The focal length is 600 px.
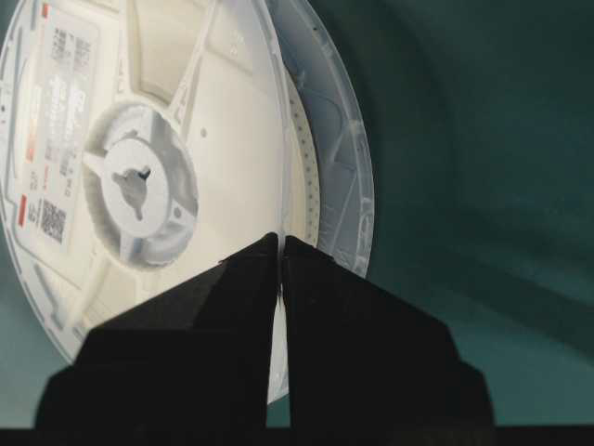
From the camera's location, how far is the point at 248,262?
0.128 meters

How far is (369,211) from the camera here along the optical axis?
0.559ft

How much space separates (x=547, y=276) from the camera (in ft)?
0.488

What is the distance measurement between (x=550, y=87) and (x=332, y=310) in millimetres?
84

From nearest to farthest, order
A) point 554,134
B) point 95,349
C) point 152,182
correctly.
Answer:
1. point 95,349
2. point 554,134
3. point 152,182

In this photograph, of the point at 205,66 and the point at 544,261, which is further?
the point at 205,66

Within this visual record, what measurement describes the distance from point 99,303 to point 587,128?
18.1cm

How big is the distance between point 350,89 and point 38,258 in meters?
0.158

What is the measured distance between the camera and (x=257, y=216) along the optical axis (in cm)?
18.4

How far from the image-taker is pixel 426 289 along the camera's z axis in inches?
6.56

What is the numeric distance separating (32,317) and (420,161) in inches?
8.17

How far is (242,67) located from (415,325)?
118 millimetres

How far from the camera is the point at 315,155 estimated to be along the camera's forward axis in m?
0.176

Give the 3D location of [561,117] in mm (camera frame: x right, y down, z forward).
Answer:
(62, -27, 140)

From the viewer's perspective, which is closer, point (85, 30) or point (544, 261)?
point (544, 261)

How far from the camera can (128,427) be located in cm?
8.0

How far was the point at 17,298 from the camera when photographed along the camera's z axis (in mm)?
288

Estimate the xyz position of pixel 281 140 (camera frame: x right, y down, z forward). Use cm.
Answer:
(-0.3, -2.7, 17.8)

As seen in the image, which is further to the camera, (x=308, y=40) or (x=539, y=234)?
(x=308, y=40)

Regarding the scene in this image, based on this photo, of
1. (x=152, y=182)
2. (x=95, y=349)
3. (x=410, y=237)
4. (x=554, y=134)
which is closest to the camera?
(x=95, y=349)

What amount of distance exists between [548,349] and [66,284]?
18.2 centimetres

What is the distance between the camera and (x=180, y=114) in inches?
7.63

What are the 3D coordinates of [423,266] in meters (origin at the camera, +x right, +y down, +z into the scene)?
(0.036, 0.009, 0.165)
